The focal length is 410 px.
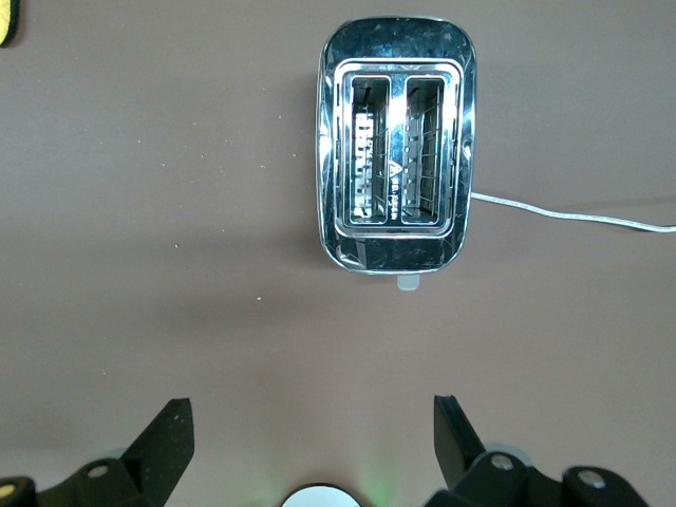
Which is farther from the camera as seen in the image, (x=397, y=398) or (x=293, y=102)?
(x=397, y=398)

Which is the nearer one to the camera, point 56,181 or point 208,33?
point 208,33

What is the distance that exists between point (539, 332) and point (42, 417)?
0.808 meters

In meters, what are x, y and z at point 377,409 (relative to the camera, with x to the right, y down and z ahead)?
(0.060, 0.247, 0.654)

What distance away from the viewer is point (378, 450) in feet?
2.196

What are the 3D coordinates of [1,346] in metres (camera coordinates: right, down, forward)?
(-0.535, 0.145, 0.640)

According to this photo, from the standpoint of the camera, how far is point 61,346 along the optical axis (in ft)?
2.095

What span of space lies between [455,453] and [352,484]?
0.652 metres

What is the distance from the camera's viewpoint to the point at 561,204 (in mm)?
583

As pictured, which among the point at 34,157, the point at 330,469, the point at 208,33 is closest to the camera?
the point at 208,33

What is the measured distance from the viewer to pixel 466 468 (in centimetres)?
11.2

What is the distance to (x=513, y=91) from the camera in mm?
552

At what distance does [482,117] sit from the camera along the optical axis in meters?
0.560

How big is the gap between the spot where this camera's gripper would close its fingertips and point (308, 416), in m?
0.535

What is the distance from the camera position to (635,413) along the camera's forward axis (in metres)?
0.650

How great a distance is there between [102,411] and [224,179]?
0.433 metres

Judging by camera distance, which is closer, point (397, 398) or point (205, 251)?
point (205, 251)

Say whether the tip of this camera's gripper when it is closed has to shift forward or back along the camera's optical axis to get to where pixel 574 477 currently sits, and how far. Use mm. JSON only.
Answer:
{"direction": "back", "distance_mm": 67}

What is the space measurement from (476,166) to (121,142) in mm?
502

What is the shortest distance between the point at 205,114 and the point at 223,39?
101 millimetres

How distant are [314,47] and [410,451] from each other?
24.94 inches

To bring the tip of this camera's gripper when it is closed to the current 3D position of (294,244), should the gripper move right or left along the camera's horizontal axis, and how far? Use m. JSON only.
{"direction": "left", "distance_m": 0.057}

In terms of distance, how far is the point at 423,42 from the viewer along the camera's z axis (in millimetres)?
377

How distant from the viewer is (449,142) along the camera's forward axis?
15.65 inches

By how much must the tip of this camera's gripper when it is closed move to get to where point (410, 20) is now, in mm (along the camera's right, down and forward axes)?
(75, -276, 210)

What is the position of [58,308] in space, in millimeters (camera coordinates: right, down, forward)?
(-436, 83, 626)

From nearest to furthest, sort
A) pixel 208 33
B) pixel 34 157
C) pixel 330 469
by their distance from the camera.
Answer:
pixel 208 33 → pixel 34 157 → pixel 330 469
